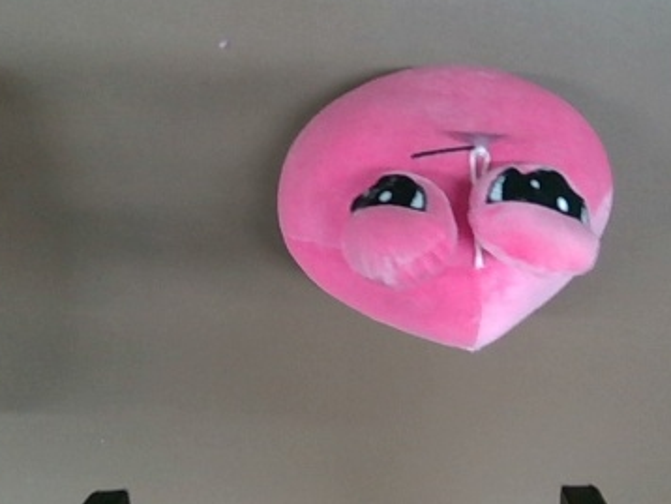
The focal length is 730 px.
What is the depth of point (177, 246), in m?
0.50
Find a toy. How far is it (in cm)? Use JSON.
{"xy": [448, 188], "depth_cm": 33.8}
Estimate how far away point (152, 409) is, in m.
0.54
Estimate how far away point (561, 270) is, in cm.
30.3
